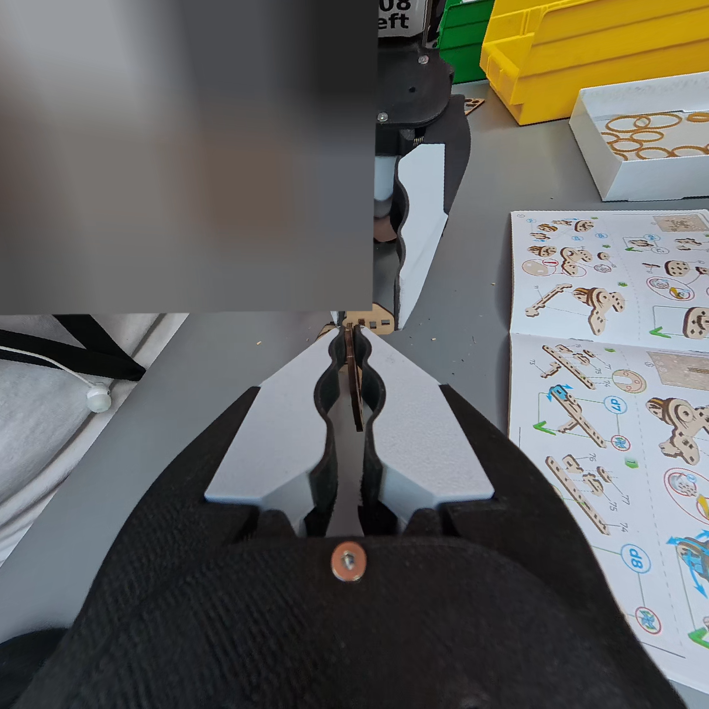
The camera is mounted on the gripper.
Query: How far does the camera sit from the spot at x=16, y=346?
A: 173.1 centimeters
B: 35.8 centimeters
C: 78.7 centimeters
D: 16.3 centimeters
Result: D: 16.3 centimeters
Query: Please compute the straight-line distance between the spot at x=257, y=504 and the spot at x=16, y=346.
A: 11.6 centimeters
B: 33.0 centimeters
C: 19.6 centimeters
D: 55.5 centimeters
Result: C: 19.6 centimeters
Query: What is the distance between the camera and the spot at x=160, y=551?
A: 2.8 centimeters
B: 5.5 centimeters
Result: B: 5.5 centimeters
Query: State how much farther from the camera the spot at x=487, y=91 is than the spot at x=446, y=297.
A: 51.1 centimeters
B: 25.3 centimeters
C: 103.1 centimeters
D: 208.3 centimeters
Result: B: 25.3 centimeters
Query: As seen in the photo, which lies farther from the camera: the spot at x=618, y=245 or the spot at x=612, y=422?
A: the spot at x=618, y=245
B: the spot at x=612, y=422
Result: A: the spot at x=618, y=245
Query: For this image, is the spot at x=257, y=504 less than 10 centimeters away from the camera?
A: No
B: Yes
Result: B: Yes
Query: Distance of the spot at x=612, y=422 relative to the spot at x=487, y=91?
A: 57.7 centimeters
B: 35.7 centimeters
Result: A: 57.7 centimeters
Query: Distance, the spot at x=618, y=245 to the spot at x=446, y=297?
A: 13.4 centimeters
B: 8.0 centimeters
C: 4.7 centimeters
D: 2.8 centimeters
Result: A: 13.4 centimeters
